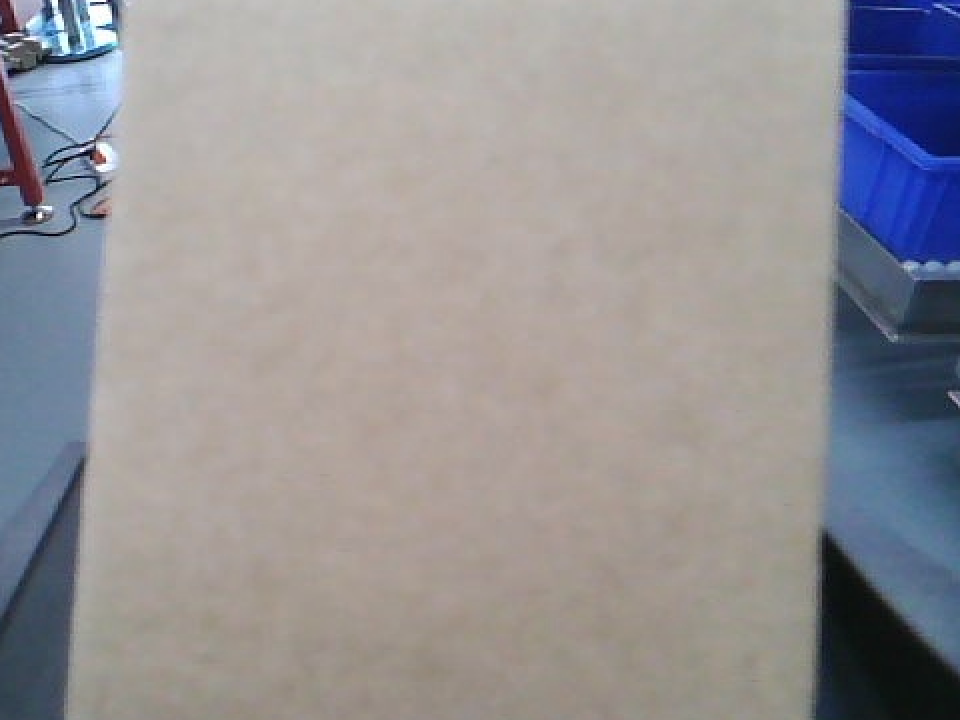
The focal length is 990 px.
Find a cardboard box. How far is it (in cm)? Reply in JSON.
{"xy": [463, 287], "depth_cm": 7.3}
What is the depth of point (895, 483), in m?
1.387
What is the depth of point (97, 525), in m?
0.074
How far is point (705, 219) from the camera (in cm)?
7.3
